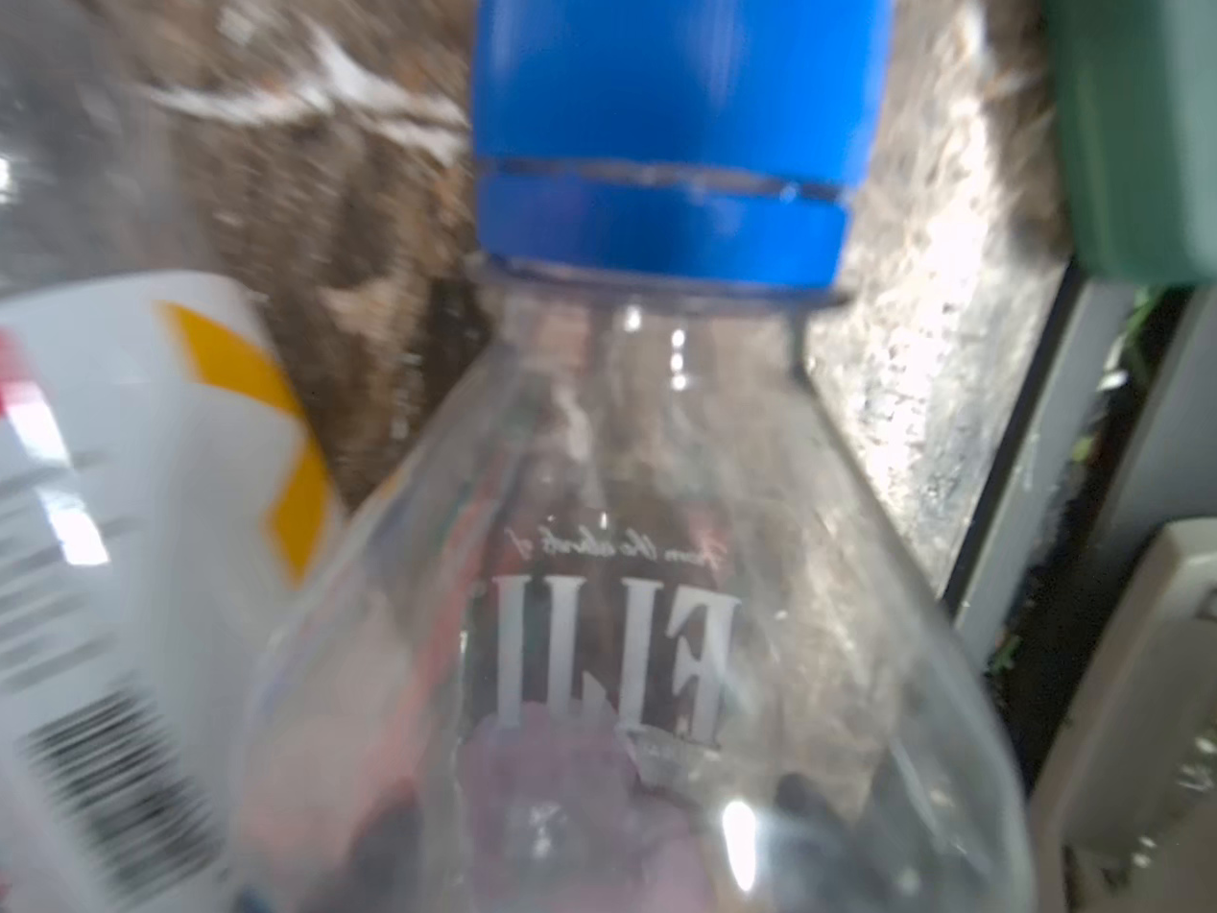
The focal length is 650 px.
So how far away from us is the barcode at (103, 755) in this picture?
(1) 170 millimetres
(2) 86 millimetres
(2) 86 millimetres
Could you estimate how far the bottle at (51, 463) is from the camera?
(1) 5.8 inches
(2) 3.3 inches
(2) 3.3 inches
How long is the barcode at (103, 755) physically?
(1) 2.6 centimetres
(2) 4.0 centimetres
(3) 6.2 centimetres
(1) 2.6 centimetres
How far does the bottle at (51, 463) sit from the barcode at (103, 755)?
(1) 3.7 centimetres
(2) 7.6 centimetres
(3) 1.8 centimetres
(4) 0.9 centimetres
(1) 3.7 centimetres
